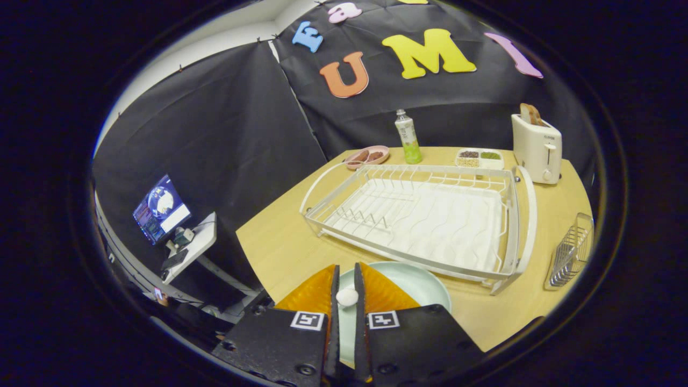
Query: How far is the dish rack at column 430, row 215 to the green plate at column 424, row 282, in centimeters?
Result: 18 cm
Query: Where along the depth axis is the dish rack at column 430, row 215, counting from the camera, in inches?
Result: 13 in
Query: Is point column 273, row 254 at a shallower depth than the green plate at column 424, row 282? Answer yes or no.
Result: No
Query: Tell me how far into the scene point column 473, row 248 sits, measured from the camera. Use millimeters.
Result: 226 mm
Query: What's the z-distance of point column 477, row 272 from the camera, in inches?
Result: 6 in
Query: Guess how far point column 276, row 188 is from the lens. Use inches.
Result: 38 in
